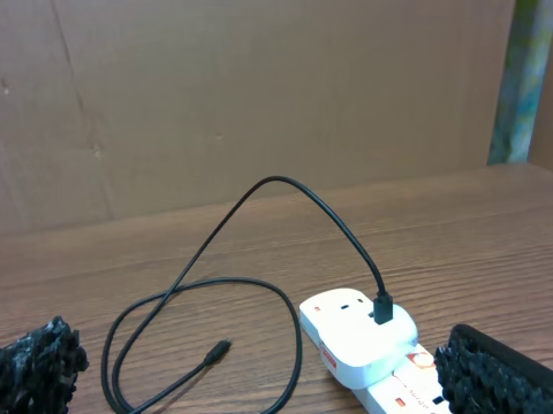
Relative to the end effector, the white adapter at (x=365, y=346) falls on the right.
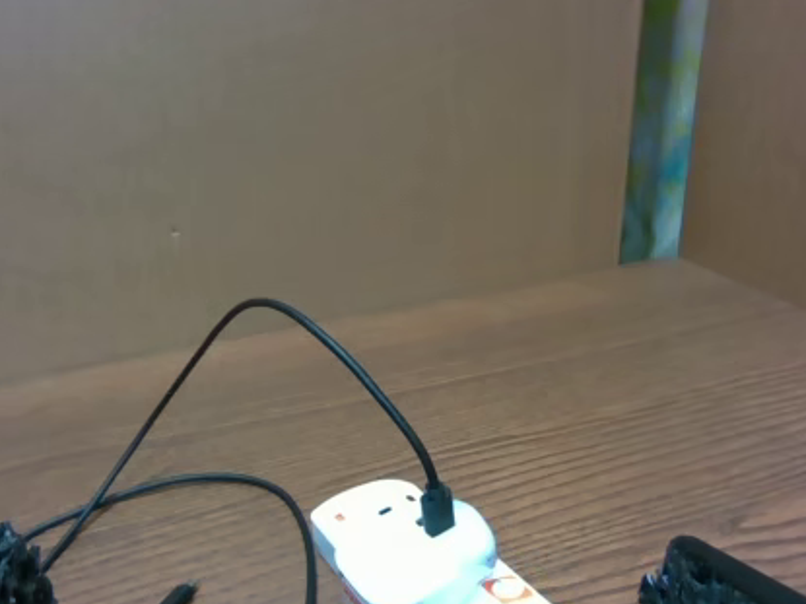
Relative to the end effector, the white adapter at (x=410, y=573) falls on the right.
